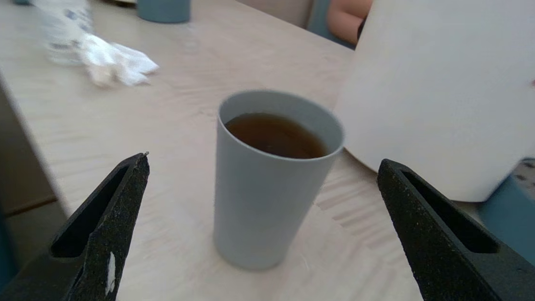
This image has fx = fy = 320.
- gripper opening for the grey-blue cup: 6.8 cm
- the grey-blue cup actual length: 13.4 cm
